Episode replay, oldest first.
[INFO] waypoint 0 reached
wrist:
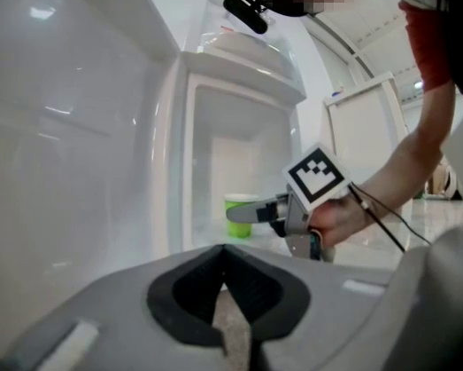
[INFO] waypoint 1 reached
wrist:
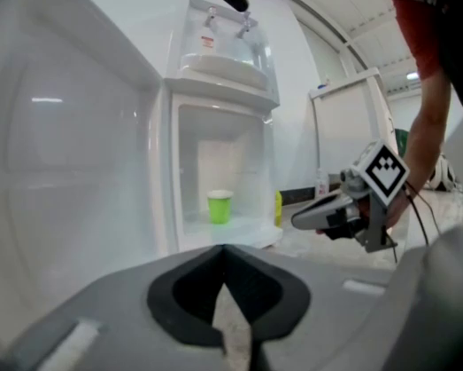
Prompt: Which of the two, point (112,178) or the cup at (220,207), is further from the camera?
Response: cup at (220,207)

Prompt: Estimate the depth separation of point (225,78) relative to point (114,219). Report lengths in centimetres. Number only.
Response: 10.4

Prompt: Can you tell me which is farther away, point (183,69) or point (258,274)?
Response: point (183,69)

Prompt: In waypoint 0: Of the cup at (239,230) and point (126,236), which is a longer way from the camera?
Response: cup at (239,230)

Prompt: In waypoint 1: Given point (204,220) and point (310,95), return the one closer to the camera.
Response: point (204,220)

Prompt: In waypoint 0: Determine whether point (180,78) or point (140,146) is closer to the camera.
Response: point (140,146)

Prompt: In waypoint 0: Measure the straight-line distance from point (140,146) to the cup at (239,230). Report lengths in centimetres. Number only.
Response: 21.3

